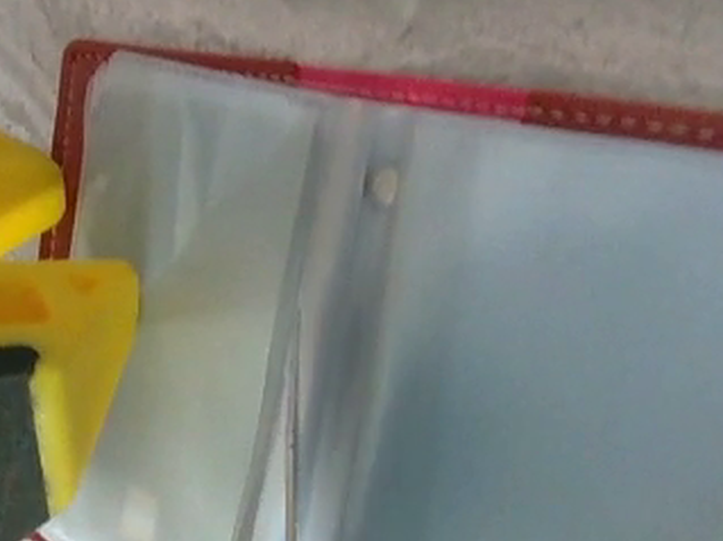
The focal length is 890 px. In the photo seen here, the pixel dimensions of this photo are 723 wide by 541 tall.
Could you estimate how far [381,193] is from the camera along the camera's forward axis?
0.14 m

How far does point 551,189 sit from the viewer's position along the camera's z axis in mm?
122

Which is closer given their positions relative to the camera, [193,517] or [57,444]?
[57,444]

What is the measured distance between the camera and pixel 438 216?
0.13 metres

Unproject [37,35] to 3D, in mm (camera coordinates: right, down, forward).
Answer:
(-70, -51, 189)

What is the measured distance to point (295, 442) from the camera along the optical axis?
0.453 feet

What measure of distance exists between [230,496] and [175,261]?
4.4 centimetres

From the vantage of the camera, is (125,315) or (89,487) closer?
(125,315)

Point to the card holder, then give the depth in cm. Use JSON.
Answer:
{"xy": [685, 136], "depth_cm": 11.2}

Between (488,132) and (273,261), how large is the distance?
0.04 m

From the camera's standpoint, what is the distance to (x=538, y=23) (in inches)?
4.84

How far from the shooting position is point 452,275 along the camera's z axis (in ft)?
0.42

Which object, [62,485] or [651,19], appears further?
[62,485]

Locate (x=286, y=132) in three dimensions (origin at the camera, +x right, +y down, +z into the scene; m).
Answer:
(-0.012, -0.022, 0.142)

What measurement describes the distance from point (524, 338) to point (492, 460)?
0.02 metres

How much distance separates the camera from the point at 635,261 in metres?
0.12

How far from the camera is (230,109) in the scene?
0.493 feet

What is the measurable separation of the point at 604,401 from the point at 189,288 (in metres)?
0.07

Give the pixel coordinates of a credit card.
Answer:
[291, 524]
